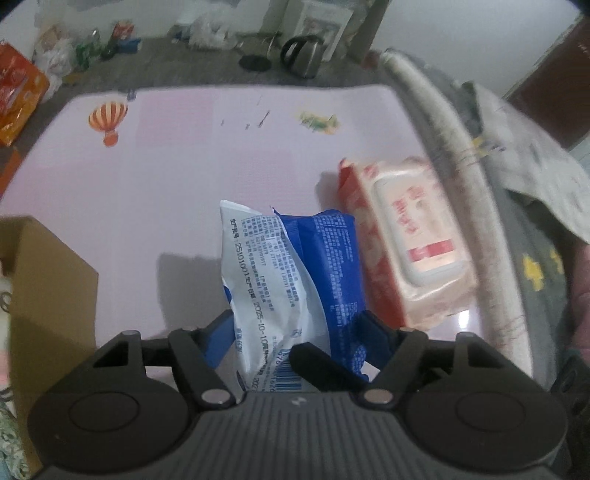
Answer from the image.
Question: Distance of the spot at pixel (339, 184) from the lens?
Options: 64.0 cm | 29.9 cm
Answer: 29.9 cm

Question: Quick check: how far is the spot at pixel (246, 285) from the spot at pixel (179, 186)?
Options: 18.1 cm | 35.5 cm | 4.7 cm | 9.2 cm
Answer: 18.1 cm

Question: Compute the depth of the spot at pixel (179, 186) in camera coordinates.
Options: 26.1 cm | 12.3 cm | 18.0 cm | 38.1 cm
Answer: 26.1 cm

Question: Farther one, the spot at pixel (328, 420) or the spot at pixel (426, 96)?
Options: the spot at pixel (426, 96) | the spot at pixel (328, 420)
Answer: the spot at pixel (426, 96)

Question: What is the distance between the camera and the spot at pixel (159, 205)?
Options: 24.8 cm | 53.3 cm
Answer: 24.8 cm

